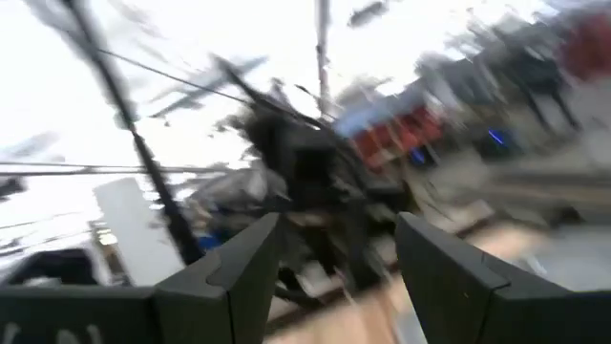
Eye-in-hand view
From the camera's viewpoint, the farther of the spot at pixel (42, 76) and the spot at pixel (158, 81) is the spot at pixel (158, 81).
Measured from the camera, the spot at pixel (202, 77) is four hundred two centimetres away.
Depth comparison of the spot at pixel (128, 69) and the spot at pixel (468, 73): the farther is the spot at pixel (468, 73).
